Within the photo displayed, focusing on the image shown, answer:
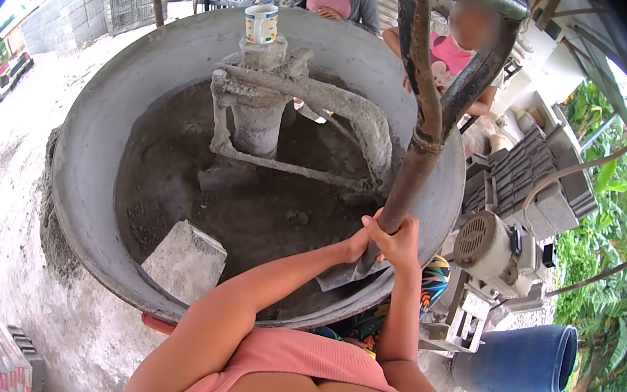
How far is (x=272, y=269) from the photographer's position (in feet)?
1.290

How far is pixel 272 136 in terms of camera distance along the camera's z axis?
0.833m

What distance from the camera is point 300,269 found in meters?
0.415

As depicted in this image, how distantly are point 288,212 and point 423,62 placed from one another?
86.1 centimetres

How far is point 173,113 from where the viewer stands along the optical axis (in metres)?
1.053

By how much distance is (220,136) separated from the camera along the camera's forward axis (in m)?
0.735

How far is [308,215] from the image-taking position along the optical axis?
3.143 feet

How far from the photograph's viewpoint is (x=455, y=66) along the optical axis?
727 millimetres

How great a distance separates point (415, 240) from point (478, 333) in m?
0.878

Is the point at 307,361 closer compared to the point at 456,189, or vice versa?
the point at 307,361

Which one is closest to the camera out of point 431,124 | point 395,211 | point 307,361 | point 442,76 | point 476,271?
point 431,124

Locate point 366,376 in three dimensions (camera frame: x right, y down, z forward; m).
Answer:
(0.071, 0.230, 0.240)

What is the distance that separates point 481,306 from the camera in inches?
30.75

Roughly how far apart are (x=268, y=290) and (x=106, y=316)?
140.9cm

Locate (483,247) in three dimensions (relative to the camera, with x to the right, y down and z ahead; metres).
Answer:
(0.604, 0.165, 0.678)

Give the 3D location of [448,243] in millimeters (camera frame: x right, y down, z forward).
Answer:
(1128, 365, 1742)

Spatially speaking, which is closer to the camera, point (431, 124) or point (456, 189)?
point (431, 124)

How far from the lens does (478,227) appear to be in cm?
76.8

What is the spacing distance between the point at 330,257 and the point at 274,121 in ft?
1.593

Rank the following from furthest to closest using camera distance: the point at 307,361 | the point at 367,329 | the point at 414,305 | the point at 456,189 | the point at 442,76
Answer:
the point at 442,76, the point at 456,189, the point at 367,329, the point at 414,305, the point at 307,361

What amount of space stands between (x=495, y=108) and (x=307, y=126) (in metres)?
3.005

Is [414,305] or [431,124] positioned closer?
[431,124]

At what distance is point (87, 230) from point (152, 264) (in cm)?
90.0
